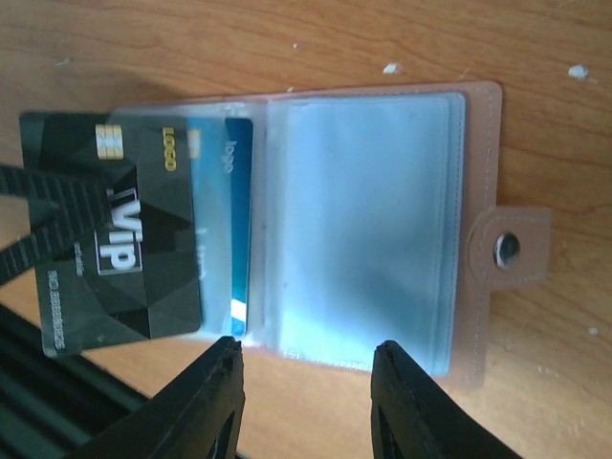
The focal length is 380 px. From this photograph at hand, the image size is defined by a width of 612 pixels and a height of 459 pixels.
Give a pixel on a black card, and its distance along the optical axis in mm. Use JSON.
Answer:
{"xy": [115, 249], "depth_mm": 135}

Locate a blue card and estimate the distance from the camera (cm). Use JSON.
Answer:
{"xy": [229, 210], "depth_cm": 14.5}

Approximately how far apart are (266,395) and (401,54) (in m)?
0.144

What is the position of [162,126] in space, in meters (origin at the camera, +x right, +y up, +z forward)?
(-0.054, 0.038, 0.140)

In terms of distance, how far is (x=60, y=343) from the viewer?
0.435 feet

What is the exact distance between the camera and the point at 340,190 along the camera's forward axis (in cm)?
13.5

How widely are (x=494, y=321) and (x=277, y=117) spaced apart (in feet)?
0.348

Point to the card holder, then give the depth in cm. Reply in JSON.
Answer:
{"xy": [363, 220], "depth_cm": 13.4}

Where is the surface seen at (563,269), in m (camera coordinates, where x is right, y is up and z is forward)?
(0.084, -0.014, 0.121)

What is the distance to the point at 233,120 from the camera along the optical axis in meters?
0.141

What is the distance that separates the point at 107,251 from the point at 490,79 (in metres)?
0.145

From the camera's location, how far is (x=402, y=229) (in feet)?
0.427

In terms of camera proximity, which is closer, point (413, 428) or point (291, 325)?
point (413, 428)

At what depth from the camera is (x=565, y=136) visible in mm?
117

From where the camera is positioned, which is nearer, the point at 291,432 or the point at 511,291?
the point at 511,291

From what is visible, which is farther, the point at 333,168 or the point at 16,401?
the point at 16,401

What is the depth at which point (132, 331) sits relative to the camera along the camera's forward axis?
0.141m

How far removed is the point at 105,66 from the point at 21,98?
0.056 m

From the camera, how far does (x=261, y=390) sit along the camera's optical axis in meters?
0.159

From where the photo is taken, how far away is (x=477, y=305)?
0.425 ft
